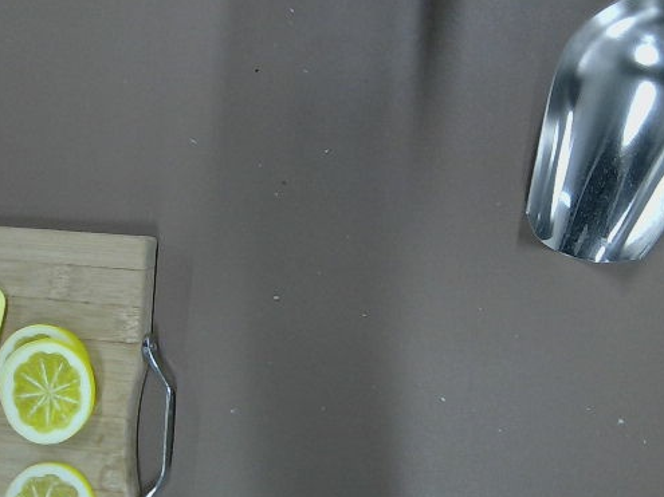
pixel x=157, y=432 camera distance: 39.9 cm
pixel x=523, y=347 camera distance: 36.7 cm
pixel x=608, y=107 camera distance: 33.3 cm
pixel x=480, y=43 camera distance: 36.8 cm
